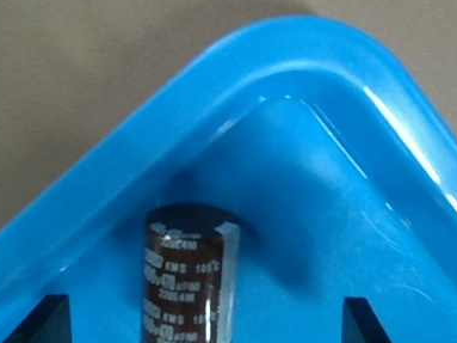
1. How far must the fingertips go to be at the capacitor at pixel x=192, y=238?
Estimated at 0.051 metres.
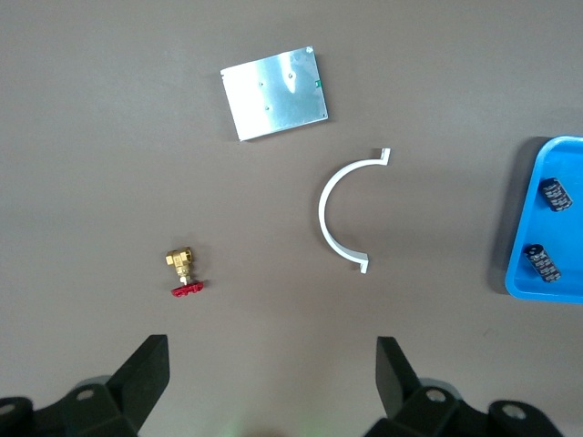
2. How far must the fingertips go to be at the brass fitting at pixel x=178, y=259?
Estimated at 0.437 metres.
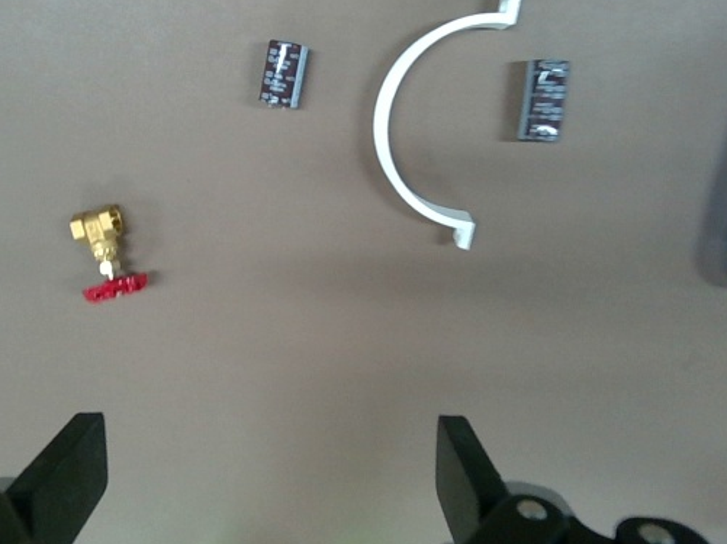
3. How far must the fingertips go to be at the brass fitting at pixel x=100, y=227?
Estimated at 0.331 metres.
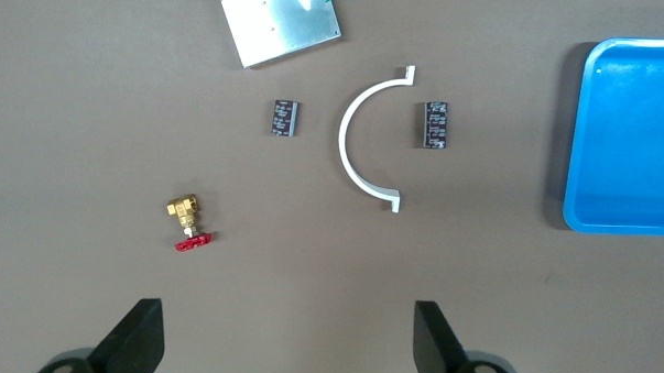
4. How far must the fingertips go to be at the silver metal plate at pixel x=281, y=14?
Estimated at 0.443 metres.
